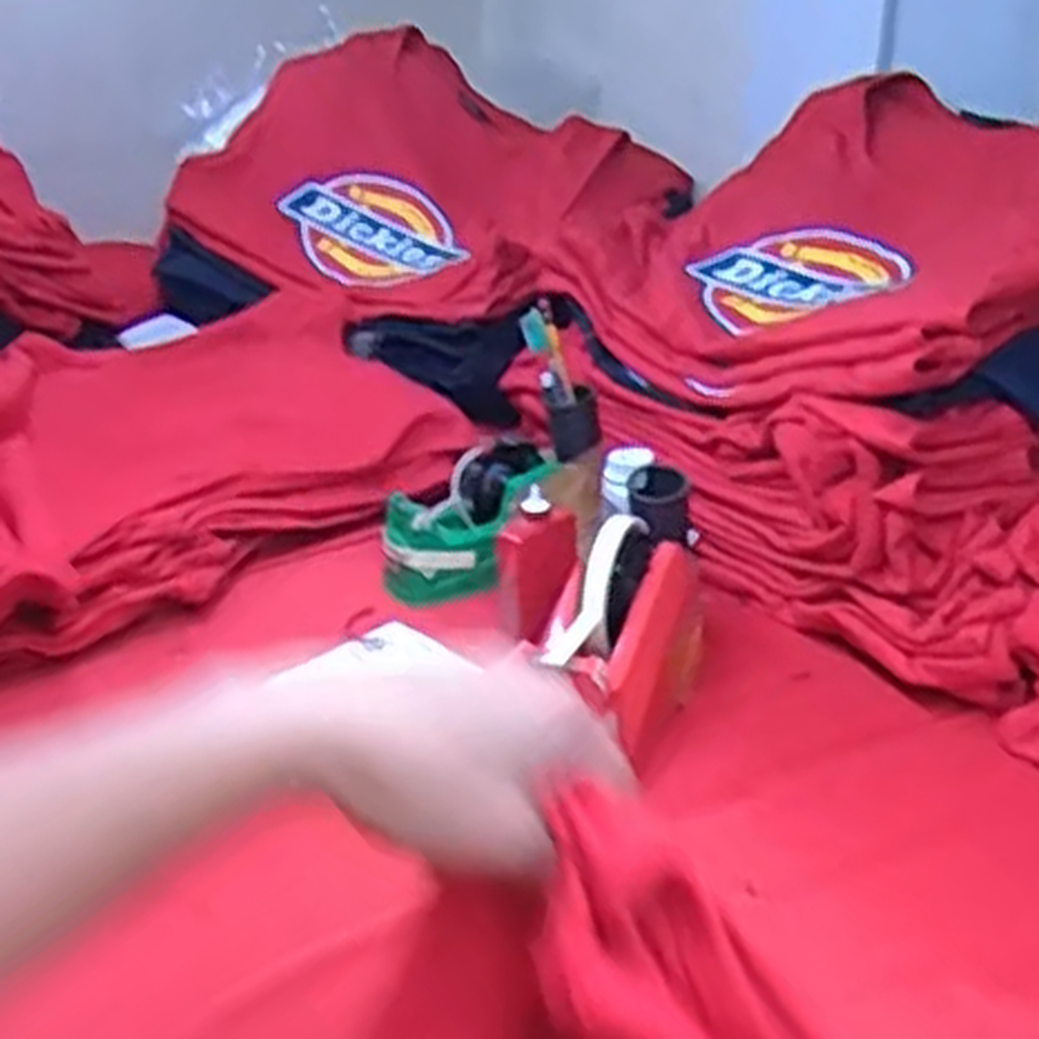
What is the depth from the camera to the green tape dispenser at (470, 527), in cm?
100.9
